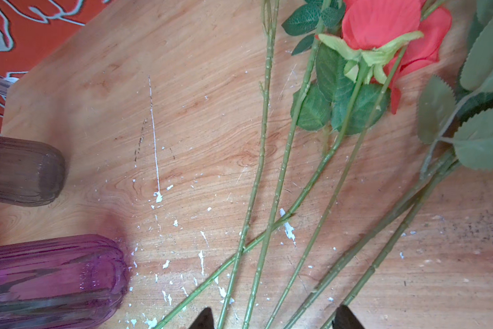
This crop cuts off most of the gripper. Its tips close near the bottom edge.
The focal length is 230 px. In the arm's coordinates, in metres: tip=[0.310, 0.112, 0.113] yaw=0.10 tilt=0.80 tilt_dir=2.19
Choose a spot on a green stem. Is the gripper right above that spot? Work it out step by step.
Green stem: pixel (275, 206)
Spot straight below the gripper: (322, 282)
Error right in the image ≈ -0.037 m
Error up in the image ≈ 0.053 m
Image right, in the arm's axes = (cos(yaw), sin(yaw)) = (cos(0.10), sin(0.10)) = (0.995, 0.100)
Image up, in the arm's axes = (-sin(yaw), cos(yaw)) = (-0.100, 0.995)
Move = error right × image right + error up × image up = -0.037 × (0.995, 0.100) + 0.053 × (-0.100, 0.995) = (-0.042, 0.049) m
New position = tip + move = (0.310, 0.112) + (-0.042, 0.049) = (0.268, 0.161) m
Distance to move = √((-0.042)² + 0.049²) = 0.065 m
Lined up (within 0.02 m)? 0.065 ≥ 0.02, so no
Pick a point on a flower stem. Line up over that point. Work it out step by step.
Flower stem: pixel (273, 13)
Spot straight below the gripper: (322, 282)
Error right in the image ≈ -0.047 m
Error up in the image ≈ 0.255 m
Image right, in the arm's axes = (cos(yaw), sin(yaw)) = (cos(0.10), sin(0.10)) = (0.995, 0.100)
Image up, in the arm's axes = (-sin(yaw), cos(yaw)) = (-0.100, 0.995)
Move = error right × image right + error up × image up = -0.047 × (0.995, 0.100) + 0.255 × (-0.100, 0.995) = (-0.072, 0.249) m
New position = tip + move = (0.310, 0.112) + (-0.072, 0.249) = (0.238, 0.361) m
Distance to move = √((-0.072)² + 0.249²) = 0.259 m
Already lined up (within 0.02 m)? 0.259 ≥ 0.02, so no
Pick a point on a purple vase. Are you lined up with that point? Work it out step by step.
Purple vase: pixel (39, 291)
Spot straight below the gripper: (322, 282)
Error right in the image ≈ -0.268 m
Error up in the image ≈ -0.018 m
Image right, in the arm's axes = (cos(yaw), sin(yaw)) = (cos(0.10), sin(0.10)) = (0.995, 0.100)
Image up, in the arm's axes = (-sin(yaw), cos(yaw)) = (-0.100, 0.995)
Move = error right × image right + error up × image up = -0.268 × (0.995, 0.100) + (-0.018) × (-0.100, 0.995) = (-0.265, -0.045) m
New position = tip + move = (0.310, 0.112) + (-0.265, -0.045) = (0.045, 0.067) m
Distance to move = √((-0.265)² + (-0.045)²) = 0.269 m
Lined up (within 0.02 m)? 0.269 ≥ 0.02, so no
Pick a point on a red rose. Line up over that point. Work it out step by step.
Red rose: pixel (381, 15)
Spot straight below the gripper: (322, 282)
Error right in the image ≈ 0.055 m
Error up in the image ≈ 0.166 m
Image right, in the arm's axes = (cos(yaw), sin(yaw)) = (cos(0.10), sin(0.10)) = (0.995, 0.100)
Image up, in the arm's axes = (-sin(yaw), cos(yaw)) = (-0.100, 0.995)
Move = error right × image right + error up × image up = 0.055 × (0.995, 0.100) + 0.166 × (-0.100, 0.995) = (0.038, 0.171) m
New position = tip + move = (0.310, 0.112) + (0.038, 0.171) = (0.348, 0.283) m
Distance to move = √(0.038² + 0.171²) = 0.175 m
Already lined up (within 0.02 m)? 0.175 ≥ 0.02, so no
